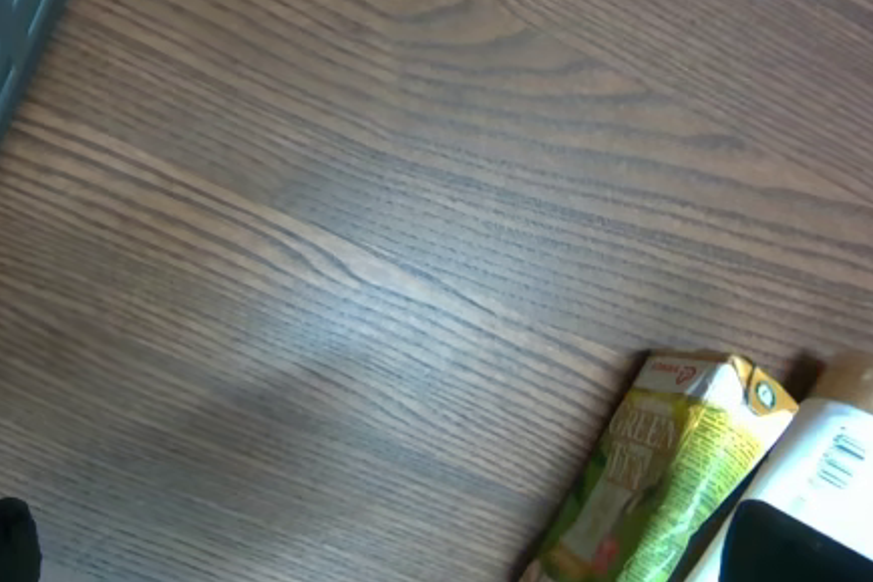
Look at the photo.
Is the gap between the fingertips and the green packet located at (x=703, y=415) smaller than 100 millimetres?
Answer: No.
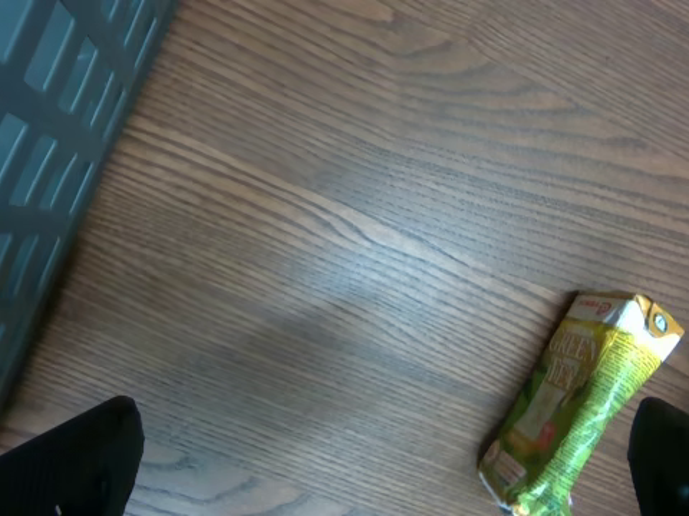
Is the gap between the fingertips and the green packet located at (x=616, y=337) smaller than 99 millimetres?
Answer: No.
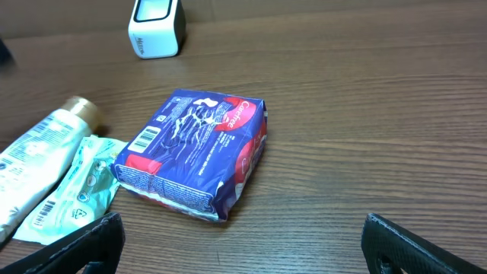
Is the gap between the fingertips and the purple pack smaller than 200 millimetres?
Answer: Yes.
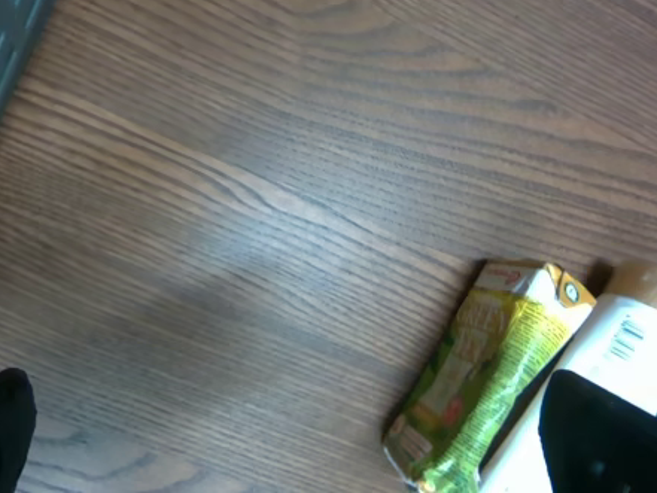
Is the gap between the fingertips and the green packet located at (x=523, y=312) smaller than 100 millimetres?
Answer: No.
